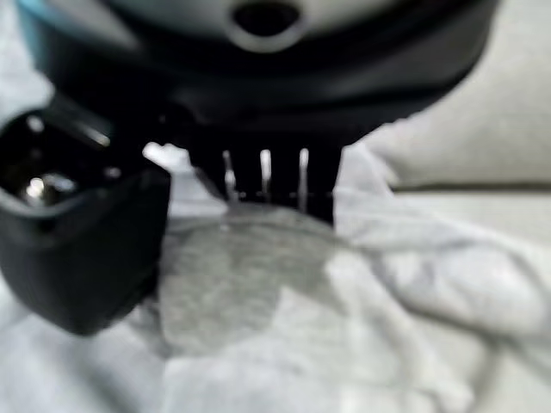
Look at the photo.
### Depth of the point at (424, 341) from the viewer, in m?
0.103m

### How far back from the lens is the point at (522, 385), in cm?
9.4cm

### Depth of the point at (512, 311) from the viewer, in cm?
10.1cm

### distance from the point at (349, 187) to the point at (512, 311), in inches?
3.1in

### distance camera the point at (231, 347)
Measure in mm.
106mm

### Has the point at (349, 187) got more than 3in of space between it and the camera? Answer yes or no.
yes

